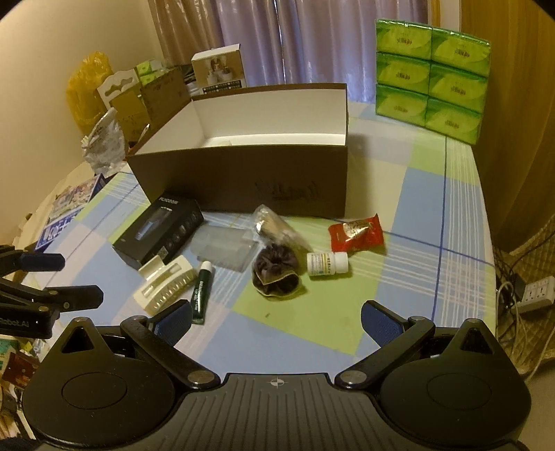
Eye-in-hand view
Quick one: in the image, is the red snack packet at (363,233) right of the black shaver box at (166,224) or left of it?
right
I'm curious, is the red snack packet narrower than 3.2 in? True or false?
true
